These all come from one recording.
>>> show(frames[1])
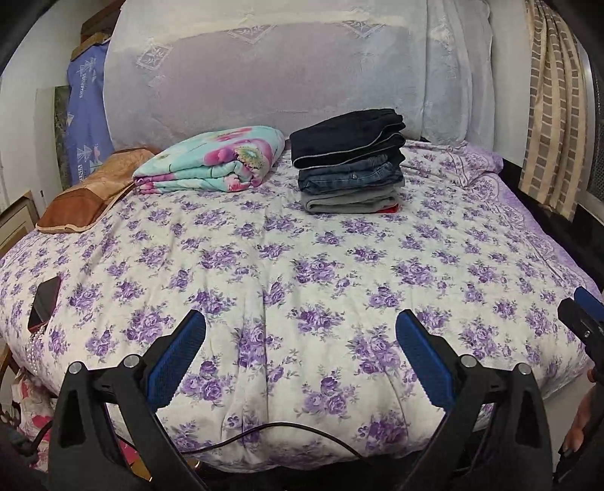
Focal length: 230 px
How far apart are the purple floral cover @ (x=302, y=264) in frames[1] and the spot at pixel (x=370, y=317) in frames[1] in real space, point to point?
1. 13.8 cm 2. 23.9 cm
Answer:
1. 13.8 cm
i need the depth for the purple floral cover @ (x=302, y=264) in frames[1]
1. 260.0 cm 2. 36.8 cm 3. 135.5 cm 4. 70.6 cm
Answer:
2. 36.8 cm
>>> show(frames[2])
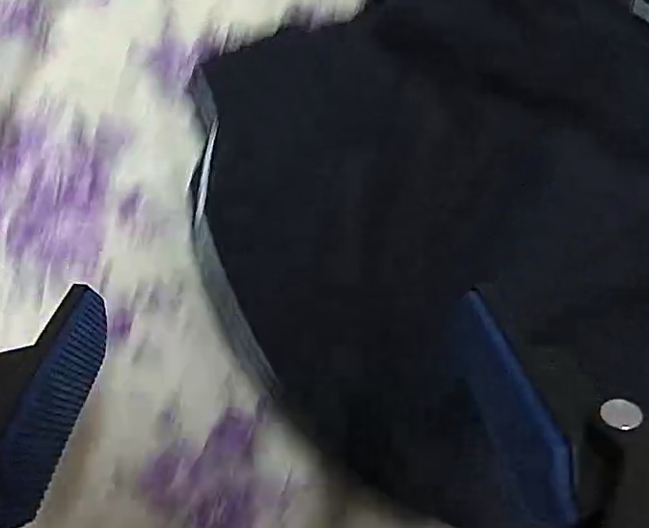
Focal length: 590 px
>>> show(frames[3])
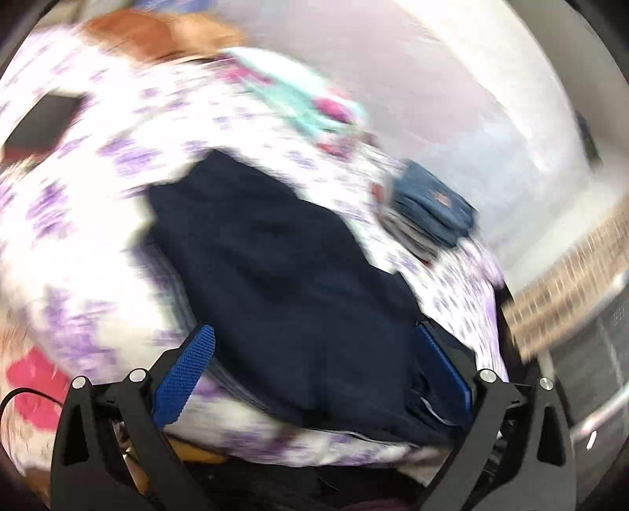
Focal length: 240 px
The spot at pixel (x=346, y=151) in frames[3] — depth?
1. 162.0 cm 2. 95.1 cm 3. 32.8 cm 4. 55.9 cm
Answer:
4. 55.9 cm
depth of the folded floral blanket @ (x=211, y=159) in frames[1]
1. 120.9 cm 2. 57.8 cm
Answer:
2. 57.8 cm
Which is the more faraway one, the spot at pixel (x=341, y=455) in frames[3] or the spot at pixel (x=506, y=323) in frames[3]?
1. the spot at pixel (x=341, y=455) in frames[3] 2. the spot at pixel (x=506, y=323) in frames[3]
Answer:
2. the spot at pixel (x=506, y=323) in frames[3]
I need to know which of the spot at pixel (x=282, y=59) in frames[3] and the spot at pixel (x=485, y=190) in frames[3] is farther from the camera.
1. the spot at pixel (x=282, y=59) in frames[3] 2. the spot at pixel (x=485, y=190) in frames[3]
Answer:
2. the spot at pixel (x=485, y=190) in frames[3]
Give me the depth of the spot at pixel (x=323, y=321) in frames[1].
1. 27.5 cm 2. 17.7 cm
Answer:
1. 27.5 cm
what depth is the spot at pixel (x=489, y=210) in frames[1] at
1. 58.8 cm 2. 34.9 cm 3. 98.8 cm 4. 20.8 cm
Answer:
1. 58.8 cm
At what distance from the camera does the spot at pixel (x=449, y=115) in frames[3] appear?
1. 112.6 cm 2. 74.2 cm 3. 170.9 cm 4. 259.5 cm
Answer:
2. 74.2 cm
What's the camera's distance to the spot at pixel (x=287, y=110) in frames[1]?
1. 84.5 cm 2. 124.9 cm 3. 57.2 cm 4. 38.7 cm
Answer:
1. 84.5 cm
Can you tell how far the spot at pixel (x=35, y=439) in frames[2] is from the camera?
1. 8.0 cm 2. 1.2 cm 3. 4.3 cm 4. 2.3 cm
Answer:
1. 8.0 cm
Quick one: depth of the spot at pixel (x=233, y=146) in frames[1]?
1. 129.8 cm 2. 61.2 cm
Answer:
2. 61.2 cm
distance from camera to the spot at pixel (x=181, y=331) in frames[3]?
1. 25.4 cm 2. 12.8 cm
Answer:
2. 12.8 cm
